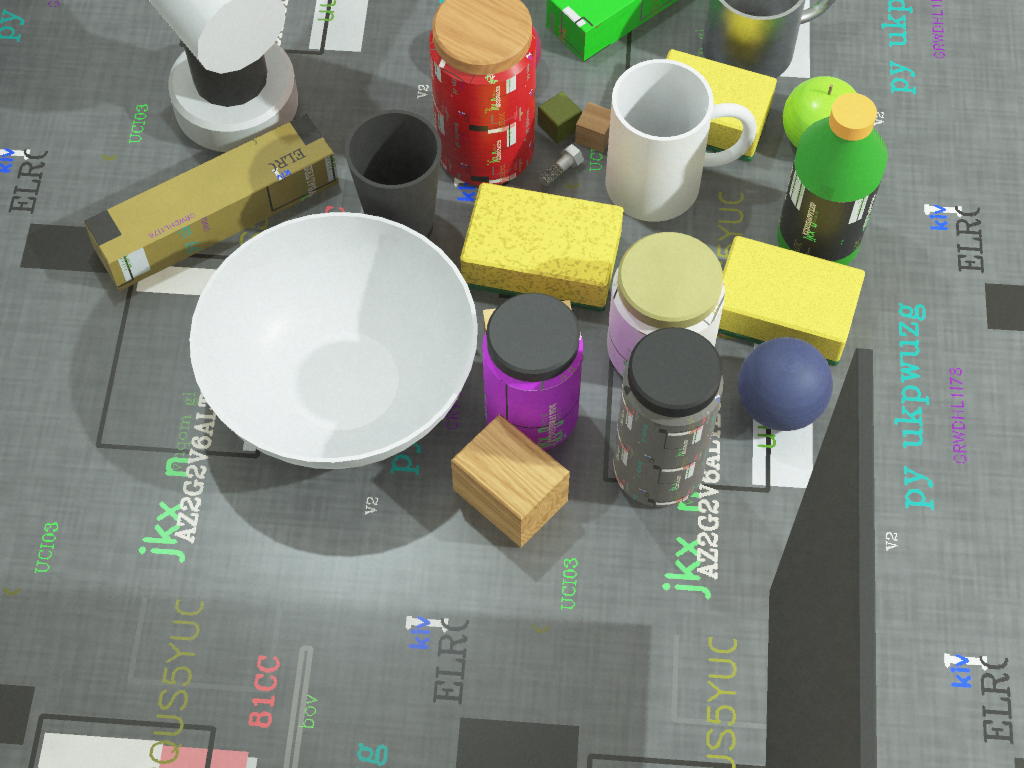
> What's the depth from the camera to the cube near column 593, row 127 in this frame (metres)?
I'd estimate 1.32 meters.
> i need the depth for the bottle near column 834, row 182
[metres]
The camera is 1.19 meters from the bottle near column 834, row 182.
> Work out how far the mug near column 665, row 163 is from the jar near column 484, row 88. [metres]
Best guess: 0.14 meters.
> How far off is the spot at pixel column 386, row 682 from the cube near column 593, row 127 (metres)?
Roughly 0.46 meters in a straight line.
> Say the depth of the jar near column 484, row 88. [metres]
Maybe 1.21 meters.
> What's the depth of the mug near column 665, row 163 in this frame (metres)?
I'd say 1.24 meters.
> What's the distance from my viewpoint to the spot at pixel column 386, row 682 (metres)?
Roughly 1.14 meters from the viewpoint.
